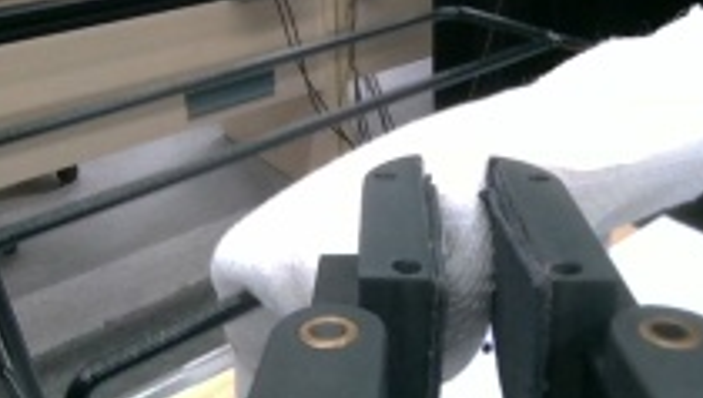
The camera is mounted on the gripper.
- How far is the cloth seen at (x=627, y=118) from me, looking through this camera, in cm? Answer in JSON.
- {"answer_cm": 11.6}
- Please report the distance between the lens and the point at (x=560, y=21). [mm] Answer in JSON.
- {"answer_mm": 1500}
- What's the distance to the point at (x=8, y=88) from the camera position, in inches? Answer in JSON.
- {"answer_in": 49.2}
